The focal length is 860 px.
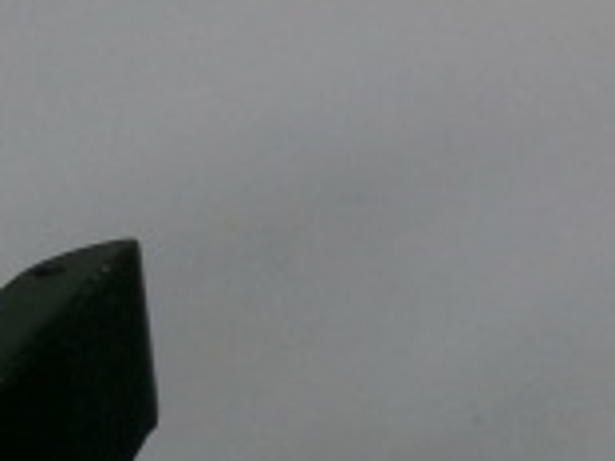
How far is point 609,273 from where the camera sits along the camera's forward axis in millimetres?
180

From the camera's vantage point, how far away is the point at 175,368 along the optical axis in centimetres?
17.1

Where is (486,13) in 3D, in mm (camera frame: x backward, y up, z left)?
(-235, 61, -51)

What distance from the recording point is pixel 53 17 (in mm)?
237

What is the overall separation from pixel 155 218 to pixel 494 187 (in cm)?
7.7

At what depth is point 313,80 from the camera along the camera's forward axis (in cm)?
22.0

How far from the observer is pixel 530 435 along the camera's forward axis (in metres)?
0.158

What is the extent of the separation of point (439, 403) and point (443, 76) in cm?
9.3

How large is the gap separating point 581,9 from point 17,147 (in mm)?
153

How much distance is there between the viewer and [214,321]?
0.581 ft

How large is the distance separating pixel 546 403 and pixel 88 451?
101 millimetres

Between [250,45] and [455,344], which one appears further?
[250,45]

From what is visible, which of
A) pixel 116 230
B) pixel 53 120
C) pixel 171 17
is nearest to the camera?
pixel 116 230

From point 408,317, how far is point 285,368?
0.088 feet

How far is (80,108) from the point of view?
0.216 m

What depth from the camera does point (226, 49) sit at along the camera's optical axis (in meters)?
0.228

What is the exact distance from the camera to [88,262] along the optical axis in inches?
3.71

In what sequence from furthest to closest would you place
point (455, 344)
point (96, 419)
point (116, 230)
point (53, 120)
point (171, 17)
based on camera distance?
point (171, 17) → point (53, 120) → point (116, 230) → point (455, 344) → point (96, 419)

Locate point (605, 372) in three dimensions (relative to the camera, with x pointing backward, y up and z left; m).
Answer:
(-0.166, -0.029, -0.060)

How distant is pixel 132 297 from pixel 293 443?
0.236 feet

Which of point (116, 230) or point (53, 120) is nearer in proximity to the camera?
point (116, 230)

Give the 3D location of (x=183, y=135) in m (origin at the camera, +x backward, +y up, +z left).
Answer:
(-0.209, 0.022, 0.028)
